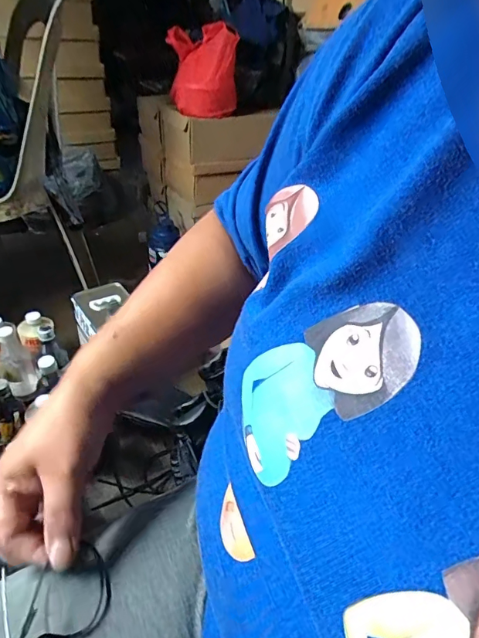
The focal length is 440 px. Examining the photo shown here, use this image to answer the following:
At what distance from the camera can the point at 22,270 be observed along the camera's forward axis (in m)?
1.614

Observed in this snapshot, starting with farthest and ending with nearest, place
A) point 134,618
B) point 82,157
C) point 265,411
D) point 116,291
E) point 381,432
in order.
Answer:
point 82,157 > point 116,291 > point 134,618 > point 265,411 > point 381,432

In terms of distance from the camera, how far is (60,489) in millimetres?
286

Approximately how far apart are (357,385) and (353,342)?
0.71 inches

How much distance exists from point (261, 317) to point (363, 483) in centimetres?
8.4

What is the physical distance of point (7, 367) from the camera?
0.885 meters

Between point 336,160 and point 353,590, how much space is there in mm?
175

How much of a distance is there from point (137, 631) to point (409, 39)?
35.1 cm

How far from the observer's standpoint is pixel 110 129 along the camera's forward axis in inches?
76.15

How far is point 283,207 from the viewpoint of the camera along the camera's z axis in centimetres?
22.6

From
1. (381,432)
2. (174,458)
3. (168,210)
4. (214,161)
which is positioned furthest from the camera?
(168,210)

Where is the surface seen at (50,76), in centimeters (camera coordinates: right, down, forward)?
(-35.7, -45.8, 82.6)

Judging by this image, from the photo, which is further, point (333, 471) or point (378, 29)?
point (378, 29)

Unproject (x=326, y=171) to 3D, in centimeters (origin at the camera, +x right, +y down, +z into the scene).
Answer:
(4.2, -7.2, 21.2)

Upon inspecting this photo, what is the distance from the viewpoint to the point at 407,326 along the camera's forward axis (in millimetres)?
166

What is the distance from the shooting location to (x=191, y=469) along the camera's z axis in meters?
0.676

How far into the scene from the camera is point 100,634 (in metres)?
0.270

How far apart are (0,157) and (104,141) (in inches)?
45.16

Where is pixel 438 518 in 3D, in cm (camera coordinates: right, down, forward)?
(6.1, 6.1, 13.4)

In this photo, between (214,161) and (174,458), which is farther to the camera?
(214,161)

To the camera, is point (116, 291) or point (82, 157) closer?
point (116, 291)

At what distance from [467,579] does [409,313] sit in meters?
0.087

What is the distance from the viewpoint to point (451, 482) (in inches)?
5.42
